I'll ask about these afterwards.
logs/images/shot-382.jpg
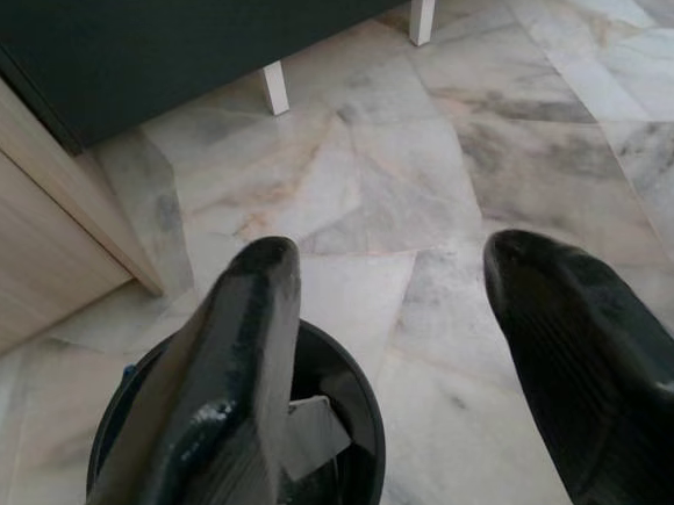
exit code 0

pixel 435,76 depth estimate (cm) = 105.1
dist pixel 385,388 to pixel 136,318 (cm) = 44.7
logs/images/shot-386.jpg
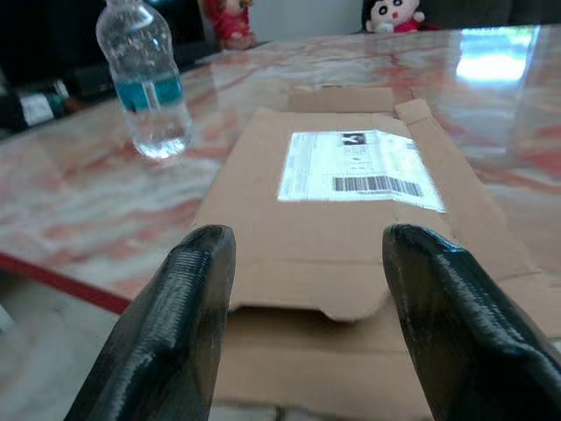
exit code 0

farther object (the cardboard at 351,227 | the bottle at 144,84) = bottle
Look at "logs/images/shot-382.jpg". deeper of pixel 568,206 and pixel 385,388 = pixel 568,206
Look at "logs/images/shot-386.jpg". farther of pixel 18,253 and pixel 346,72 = pixel 346,72
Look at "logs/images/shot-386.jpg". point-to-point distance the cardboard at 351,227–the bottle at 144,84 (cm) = 20.8
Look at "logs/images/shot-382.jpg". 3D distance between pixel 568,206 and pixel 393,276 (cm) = 37.0
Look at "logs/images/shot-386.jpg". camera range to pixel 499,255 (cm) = 15.8
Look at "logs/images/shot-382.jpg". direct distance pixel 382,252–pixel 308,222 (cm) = 15.4
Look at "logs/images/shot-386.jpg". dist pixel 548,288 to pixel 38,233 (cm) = 27.6
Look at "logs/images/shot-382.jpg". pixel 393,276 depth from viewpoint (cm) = 84.1
